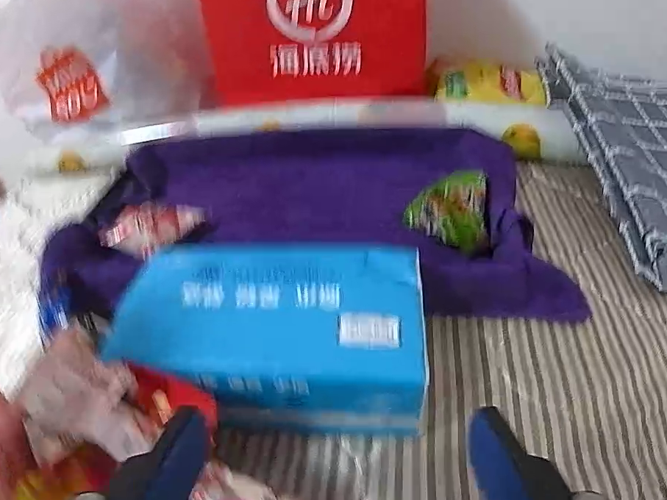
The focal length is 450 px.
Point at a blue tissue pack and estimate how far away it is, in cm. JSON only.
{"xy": [301, 337], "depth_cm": 19.6}
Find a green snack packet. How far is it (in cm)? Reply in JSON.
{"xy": [448, 212], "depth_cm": 27.3}
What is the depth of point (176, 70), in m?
0.445
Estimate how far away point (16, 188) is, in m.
0.475
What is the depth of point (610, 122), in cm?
32.8
